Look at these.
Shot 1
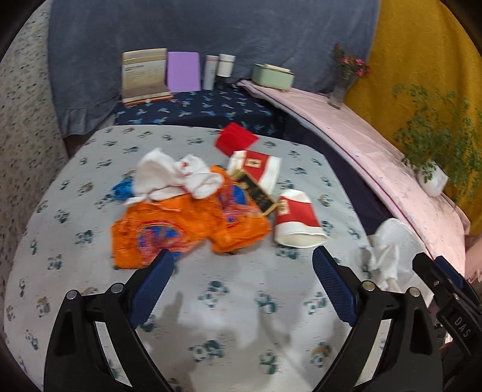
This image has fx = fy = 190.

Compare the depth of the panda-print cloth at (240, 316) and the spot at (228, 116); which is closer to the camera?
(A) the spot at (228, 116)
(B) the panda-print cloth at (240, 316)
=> B
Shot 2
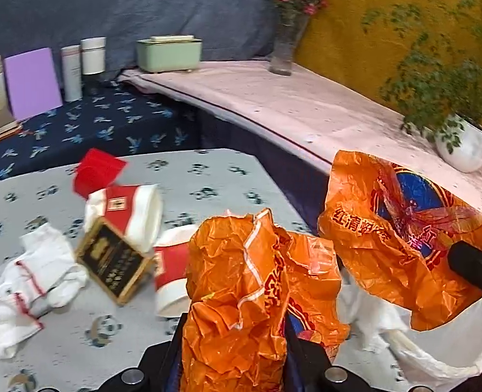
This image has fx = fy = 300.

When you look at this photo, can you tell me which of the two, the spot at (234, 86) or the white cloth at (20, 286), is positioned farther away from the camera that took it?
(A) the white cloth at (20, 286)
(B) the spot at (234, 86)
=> B
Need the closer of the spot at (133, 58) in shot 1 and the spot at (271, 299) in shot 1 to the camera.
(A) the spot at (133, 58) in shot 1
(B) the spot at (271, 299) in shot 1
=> B
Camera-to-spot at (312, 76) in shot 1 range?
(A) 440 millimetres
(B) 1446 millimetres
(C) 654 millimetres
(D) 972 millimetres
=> D
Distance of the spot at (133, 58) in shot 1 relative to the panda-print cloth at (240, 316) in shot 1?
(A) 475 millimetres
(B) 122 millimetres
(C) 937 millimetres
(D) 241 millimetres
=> C
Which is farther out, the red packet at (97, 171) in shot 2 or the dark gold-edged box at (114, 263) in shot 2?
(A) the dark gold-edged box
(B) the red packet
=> B
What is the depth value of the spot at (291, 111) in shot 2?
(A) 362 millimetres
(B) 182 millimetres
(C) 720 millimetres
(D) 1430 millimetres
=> C
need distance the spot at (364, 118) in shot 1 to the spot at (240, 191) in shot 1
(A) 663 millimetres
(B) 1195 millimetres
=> B
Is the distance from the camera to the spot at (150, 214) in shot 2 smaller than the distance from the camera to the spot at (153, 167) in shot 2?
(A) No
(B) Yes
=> B
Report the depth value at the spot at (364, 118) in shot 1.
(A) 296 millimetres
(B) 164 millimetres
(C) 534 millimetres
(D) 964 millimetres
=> D
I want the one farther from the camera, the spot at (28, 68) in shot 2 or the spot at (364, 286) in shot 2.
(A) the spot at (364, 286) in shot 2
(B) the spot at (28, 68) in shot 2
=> B
